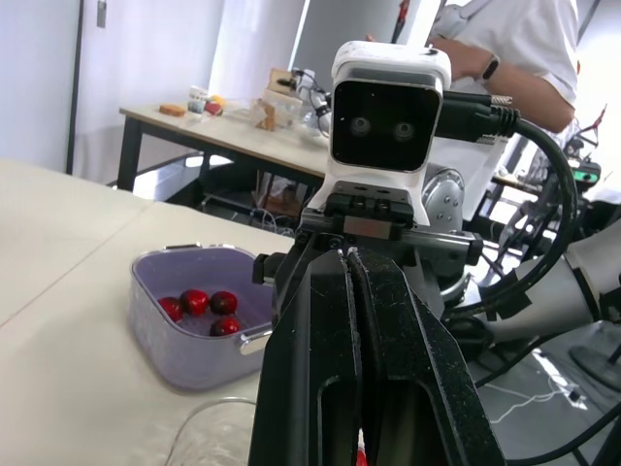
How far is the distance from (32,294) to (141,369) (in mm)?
155

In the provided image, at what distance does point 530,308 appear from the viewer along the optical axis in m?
0.30

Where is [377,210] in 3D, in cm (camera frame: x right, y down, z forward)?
(2.6, -0.9, 15.4)

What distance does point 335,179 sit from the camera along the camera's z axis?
6.68 inches

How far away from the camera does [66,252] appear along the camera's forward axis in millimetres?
474

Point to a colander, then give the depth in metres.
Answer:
(146, 292), 0.332 metres

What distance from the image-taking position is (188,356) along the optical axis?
0.32m

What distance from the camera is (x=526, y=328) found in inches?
12.06

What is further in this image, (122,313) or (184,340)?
(122,313)

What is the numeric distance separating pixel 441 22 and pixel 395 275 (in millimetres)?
1081

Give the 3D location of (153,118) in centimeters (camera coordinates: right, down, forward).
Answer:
(-49.1, -35.4, 116.9)

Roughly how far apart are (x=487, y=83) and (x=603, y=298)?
0.74m

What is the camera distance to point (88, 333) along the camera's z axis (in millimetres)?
367

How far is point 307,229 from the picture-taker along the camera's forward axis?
162 mm

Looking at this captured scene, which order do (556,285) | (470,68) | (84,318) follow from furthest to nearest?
(470,68) → (84,318) → (556,285)

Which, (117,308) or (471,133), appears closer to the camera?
(471,133)

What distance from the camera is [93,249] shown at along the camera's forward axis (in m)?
0.50

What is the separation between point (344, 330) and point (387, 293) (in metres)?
0.01
